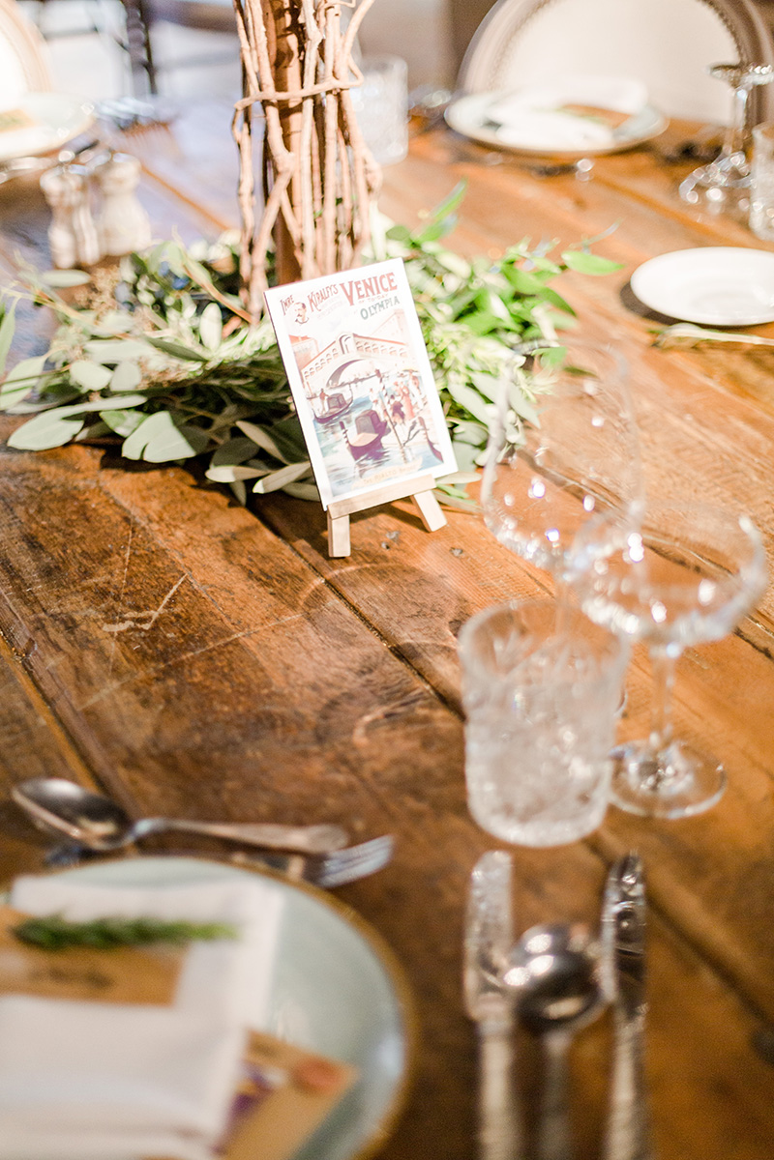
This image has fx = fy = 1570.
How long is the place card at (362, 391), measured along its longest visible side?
0.172 m
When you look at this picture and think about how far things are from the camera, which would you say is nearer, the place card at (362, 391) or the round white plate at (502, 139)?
The place card
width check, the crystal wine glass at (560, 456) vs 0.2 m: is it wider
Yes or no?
No
